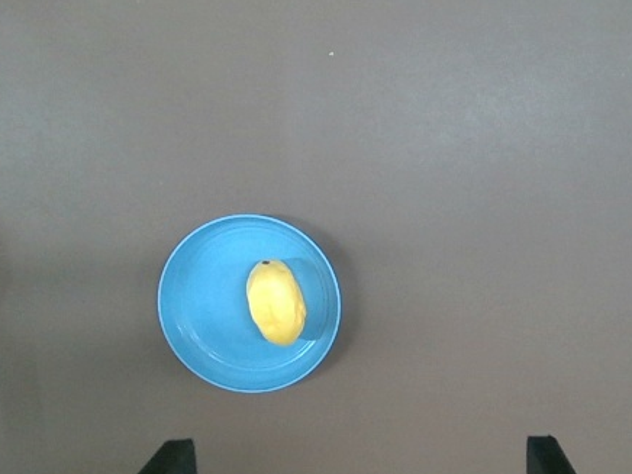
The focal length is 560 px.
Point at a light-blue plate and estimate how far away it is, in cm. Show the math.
Pixel: (210, 331)
Endpoints: (158, 303), (339, 303)
Size in the image = 339 − 158 = 181 px
Physical size ≈ 19.6 cm
Distance from the camera = focal length × physical size / size in the image = 560 × 19.6 / 181 = 60.6 cm
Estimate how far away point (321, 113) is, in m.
0.598
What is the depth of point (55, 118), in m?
0.596
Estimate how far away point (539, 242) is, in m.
0.618
